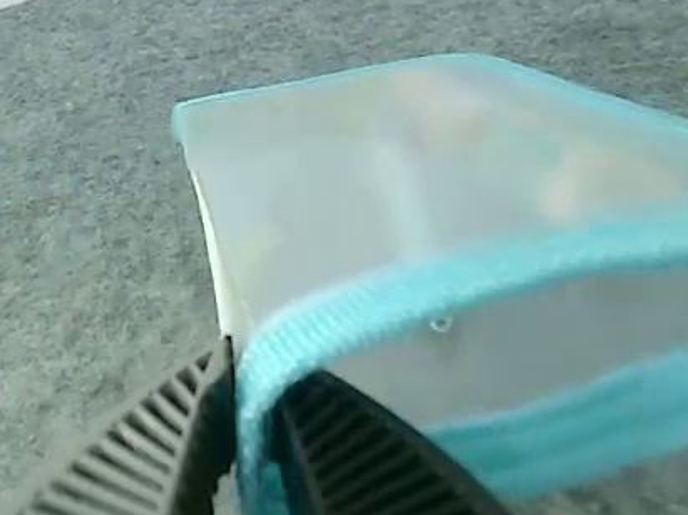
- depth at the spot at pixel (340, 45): 33.4cm
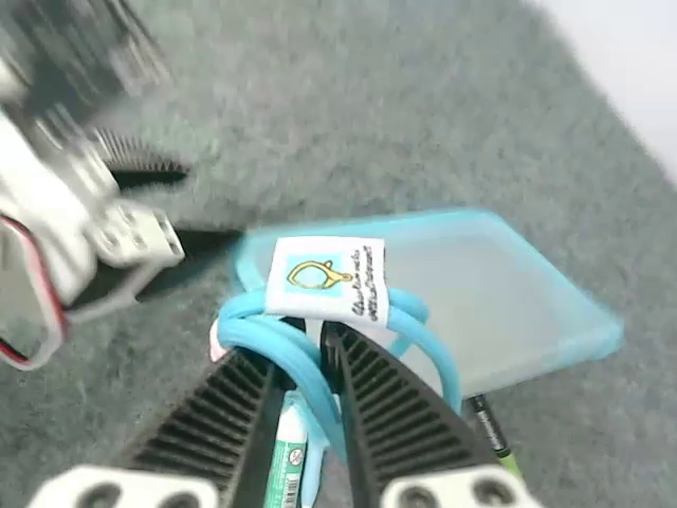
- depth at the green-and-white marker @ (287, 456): 29.7cm
